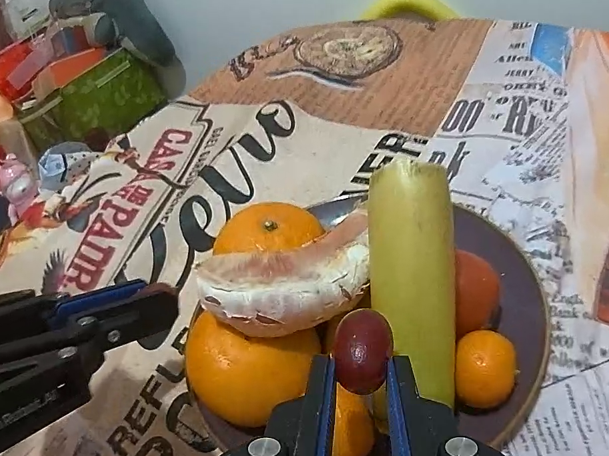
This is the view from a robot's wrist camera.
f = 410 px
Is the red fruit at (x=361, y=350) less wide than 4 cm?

yes

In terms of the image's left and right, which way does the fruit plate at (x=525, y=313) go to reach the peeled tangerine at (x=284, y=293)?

left

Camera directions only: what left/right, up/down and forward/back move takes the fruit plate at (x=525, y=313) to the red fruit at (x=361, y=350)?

left by 8.4 cm, down by 0.0 cm, back by 8.1 cm

